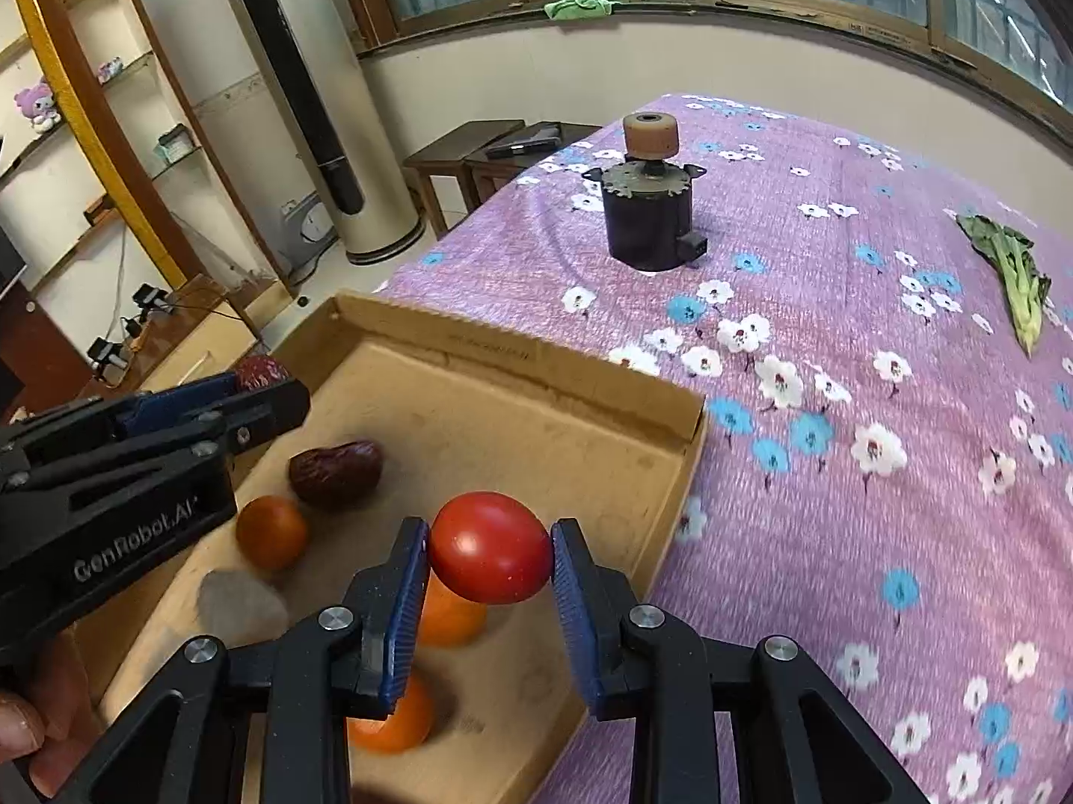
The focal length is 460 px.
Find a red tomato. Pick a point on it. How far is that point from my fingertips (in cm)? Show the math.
Where the fingertips would meet: at (490, 539), depth: about 12.9 cm
Red tomato: at (489, 546), depth: about 10.5 cm
Ahead = object depth - fingertip depth = 10.5 - 12.9 = -2.4 cm
Right of the fingertips: about -0.1 cm
Down from the fingertips: about -0.5 cm
Total distance = sqrt(ahead^2 + right^2 + down^2) = sqrt((-2.4)^2 + (-0.1)^2 + (-0.5)^2) = 2.5 cm
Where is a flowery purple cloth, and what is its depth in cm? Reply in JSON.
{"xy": [821, 344], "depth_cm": 19.1}
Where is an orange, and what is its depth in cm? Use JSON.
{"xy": [410, 722], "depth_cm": 12.1}
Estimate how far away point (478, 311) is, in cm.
26.3
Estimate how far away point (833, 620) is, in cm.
12.3
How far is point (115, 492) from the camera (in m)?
0.074
